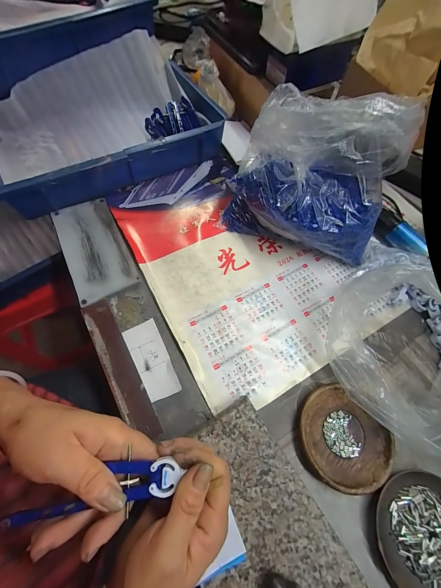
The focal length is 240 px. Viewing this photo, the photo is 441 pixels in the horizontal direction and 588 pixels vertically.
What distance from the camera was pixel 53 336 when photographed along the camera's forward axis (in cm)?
105.3

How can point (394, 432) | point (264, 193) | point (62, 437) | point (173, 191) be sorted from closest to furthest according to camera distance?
point (62, 437) < point (394, 432) < point (264, 193) < point (173, 191)

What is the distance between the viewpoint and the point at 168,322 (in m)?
0.346

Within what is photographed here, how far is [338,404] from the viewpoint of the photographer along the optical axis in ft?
1.015

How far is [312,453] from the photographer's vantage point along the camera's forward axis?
11.00 inches

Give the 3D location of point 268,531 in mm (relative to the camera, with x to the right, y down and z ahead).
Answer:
(49, 240, 238)

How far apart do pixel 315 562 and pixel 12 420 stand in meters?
0.308

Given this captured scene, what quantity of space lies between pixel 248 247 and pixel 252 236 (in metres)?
0.026

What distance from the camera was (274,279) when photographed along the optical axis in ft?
1.290

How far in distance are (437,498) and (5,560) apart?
415mm

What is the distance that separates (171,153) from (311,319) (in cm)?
38.7

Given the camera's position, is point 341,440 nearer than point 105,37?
Yes

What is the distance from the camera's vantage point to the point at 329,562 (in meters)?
0.230

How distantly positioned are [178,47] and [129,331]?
0.915m

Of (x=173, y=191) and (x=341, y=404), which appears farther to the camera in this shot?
(x=173, y=191)

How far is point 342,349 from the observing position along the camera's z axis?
0.341 metres

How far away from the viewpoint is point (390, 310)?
0.377 meters

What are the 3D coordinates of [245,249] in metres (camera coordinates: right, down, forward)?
(0.045, -0.079, 0.418)

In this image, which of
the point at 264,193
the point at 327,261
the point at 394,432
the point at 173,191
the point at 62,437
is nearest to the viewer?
the point at 62,437

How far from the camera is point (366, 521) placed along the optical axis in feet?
0.865

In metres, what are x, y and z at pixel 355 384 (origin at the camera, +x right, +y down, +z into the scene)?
(0.169, 0.114, 0.297)

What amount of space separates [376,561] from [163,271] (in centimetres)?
43.5

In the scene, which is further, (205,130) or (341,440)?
(205,130)
